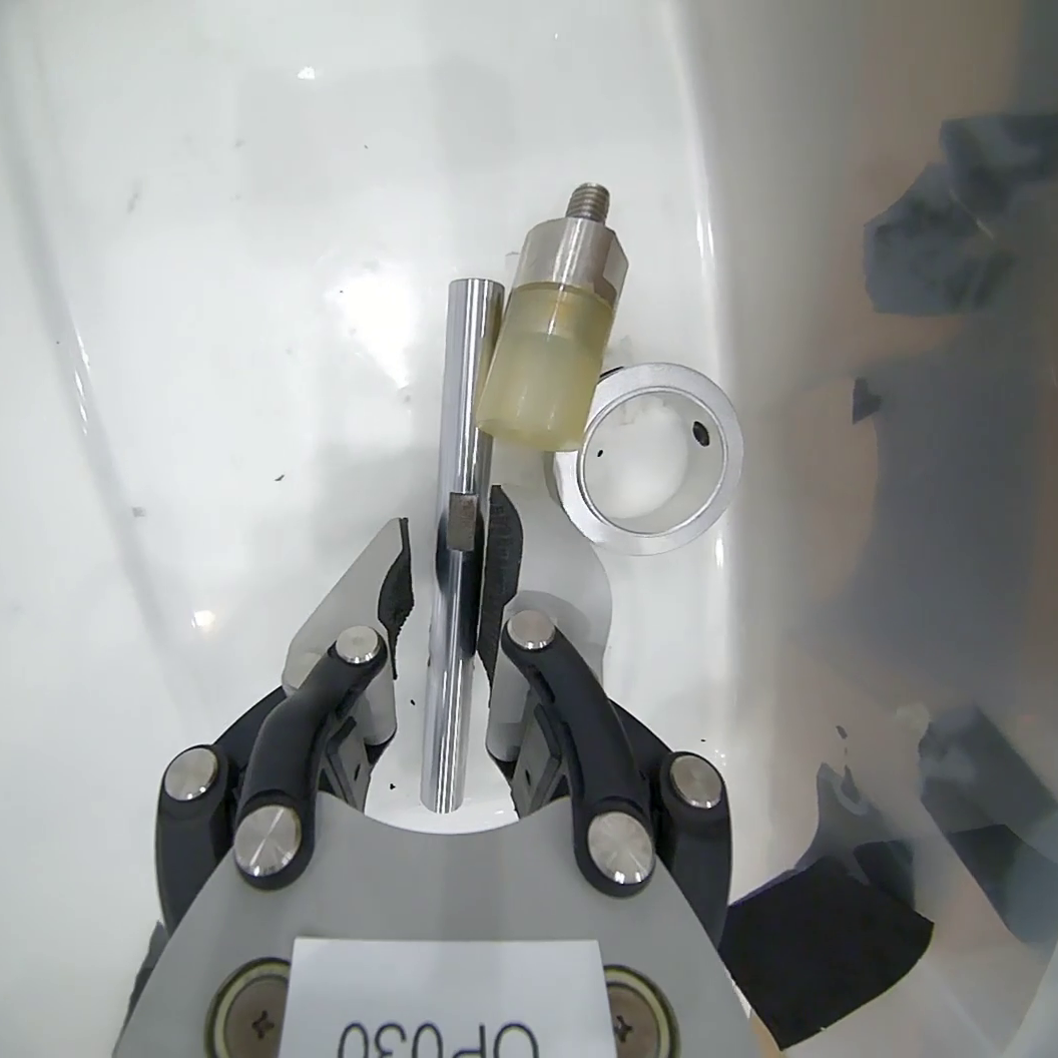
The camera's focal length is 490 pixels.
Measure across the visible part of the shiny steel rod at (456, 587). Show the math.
Actual span ≈ 15.4 cm
Opposite edges: (441, 812), (477, 279)
Span in the image = √((477 − 441)² + (812 − 279)²) = 534 px
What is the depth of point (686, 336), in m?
0.13
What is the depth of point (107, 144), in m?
0.12
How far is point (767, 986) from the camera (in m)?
0.10
